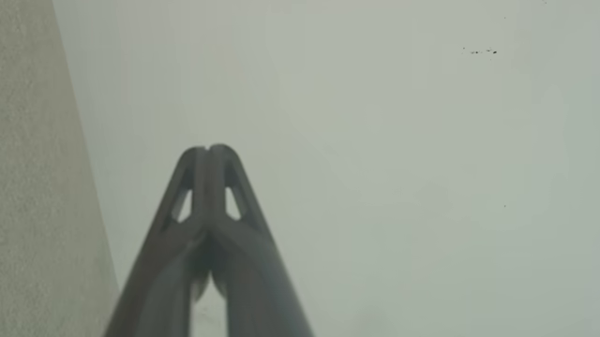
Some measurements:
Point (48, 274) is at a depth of 30.1 cm.
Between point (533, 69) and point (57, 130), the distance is 51.2 cm.
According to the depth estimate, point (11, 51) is 24.5 cm from the camera.
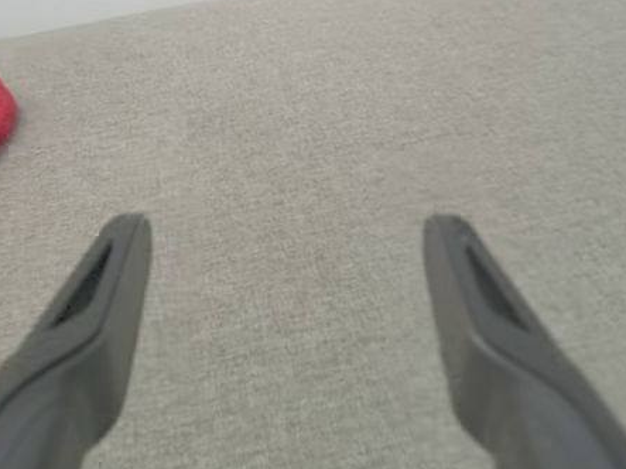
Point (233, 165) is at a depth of 28.1 cm.
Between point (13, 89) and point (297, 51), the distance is 15.1 cm.
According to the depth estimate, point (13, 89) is 35.6 cm from the camera.
